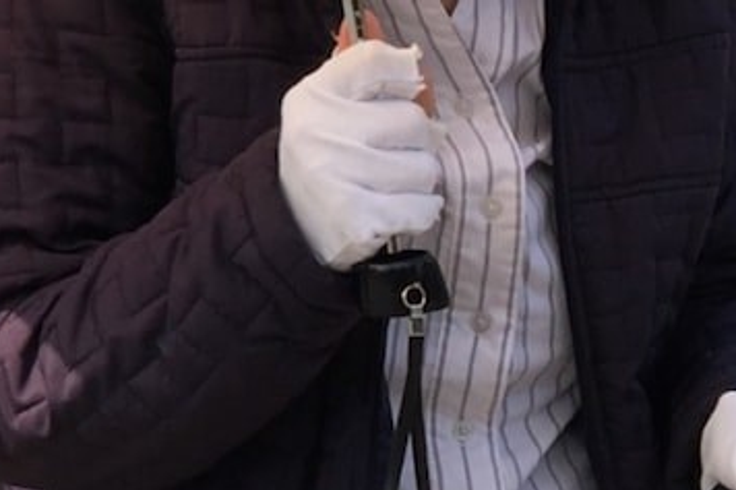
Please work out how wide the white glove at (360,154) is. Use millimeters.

82 millimeters or so.

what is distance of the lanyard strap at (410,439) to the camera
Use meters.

Estimated at 1.68 meters.

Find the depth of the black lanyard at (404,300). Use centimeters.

About 156 centimeters from the camera.

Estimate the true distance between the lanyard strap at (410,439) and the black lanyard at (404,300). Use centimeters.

I'd say 13 centimeters.

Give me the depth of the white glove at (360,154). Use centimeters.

Close to 153 centimeters.

